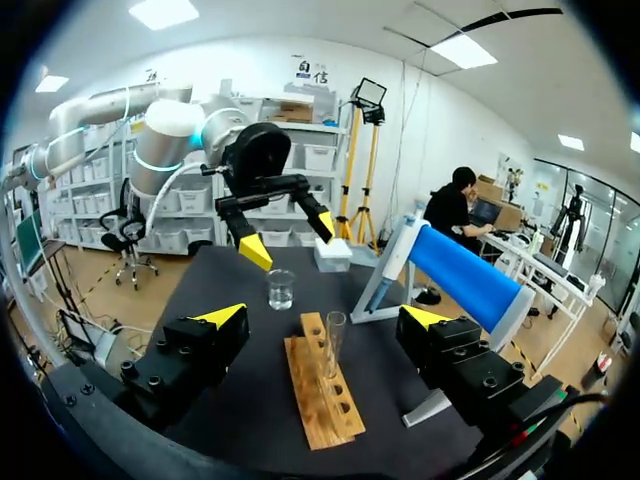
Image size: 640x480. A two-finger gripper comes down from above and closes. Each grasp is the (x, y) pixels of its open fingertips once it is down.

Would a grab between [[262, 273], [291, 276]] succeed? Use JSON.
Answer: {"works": false, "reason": "misses"}

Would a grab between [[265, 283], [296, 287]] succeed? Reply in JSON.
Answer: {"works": true}

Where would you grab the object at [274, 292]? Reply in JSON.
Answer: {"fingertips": [[263, 286], [297, 286]]}

